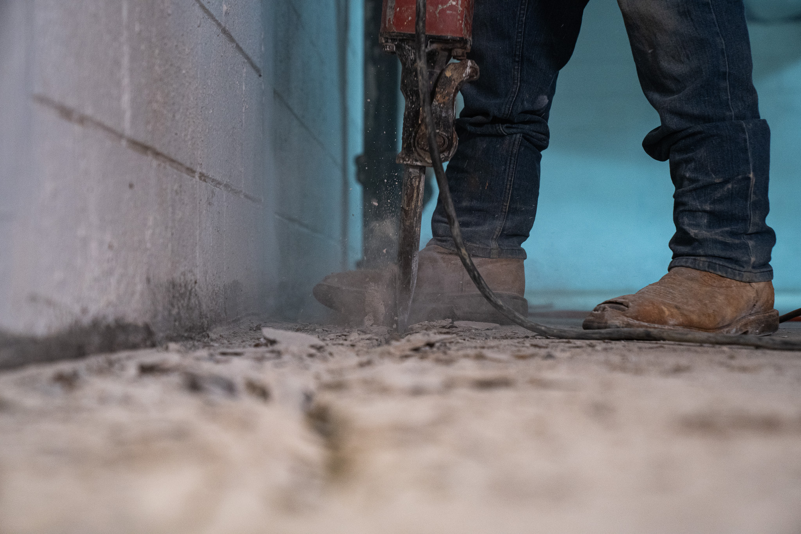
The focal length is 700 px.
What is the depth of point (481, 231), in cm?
117.0
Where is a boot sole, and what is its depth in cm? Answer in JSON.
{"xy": [735, 328], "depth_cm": 97.1}
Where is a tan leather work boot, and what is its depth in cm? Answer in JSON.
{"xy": [429, 290], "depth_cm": 112.2}
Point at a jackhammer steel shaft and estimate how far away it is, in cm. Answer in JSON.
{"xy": [408, 240], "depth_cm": 98.9}
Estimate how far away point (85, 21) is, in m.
0.623
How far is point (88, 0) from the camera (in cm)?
62.6
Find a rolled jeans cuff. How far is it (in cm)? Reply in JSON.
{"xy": [722, 270], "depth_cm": 96.6}
